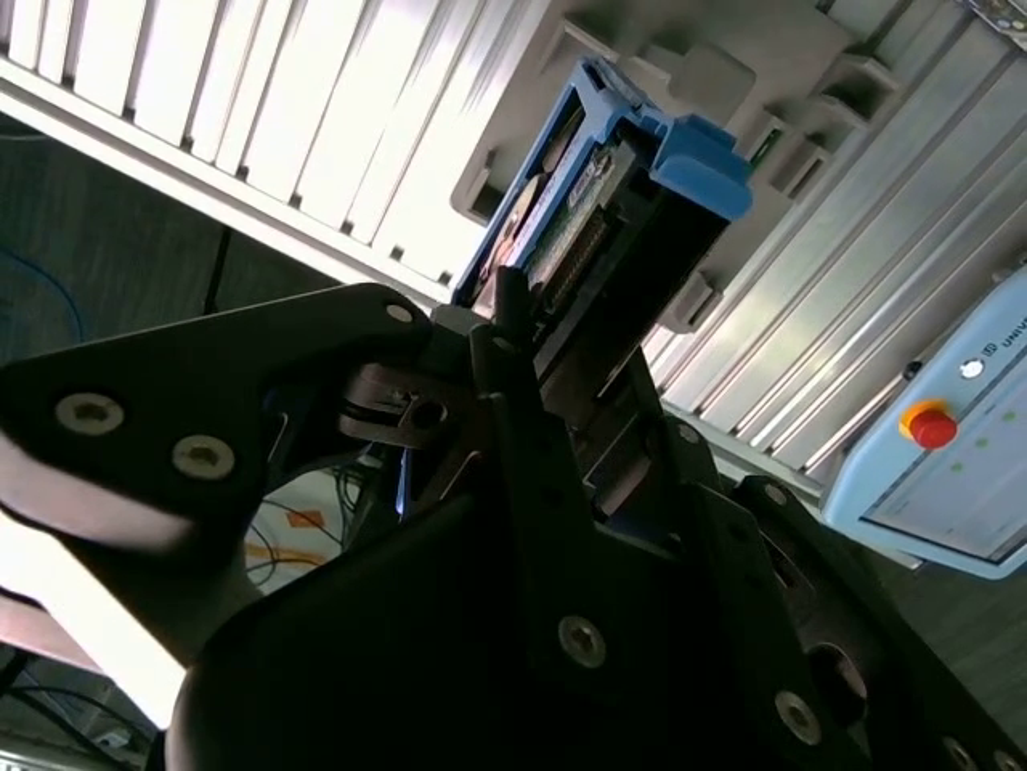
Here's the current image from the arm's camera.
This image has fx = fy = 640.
Operator: The red button near (947, 436): how wide?
A) 3.6 cm
B) 2.3 cm
Robot: A
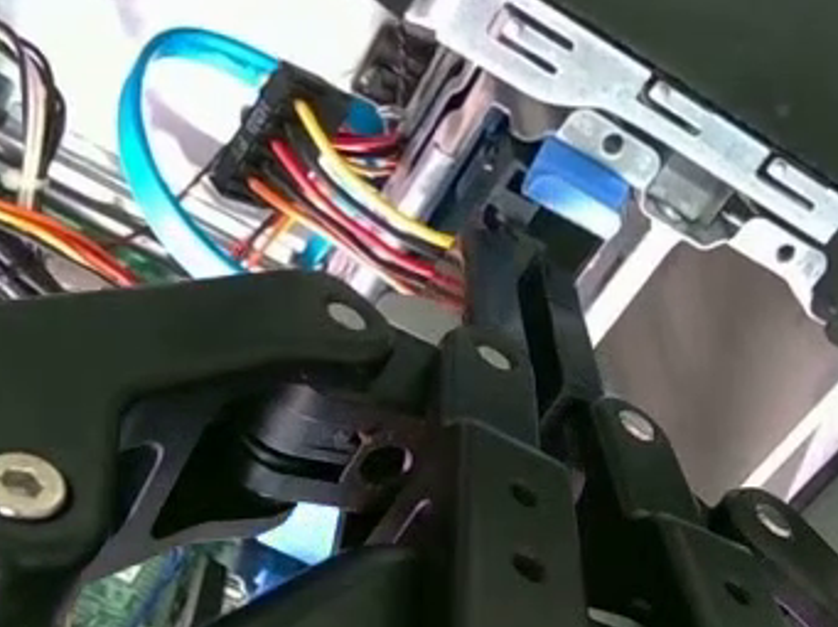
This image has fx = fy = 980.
Operator: The disk near (563, 188): how wide?
Robot: 1.1 cm
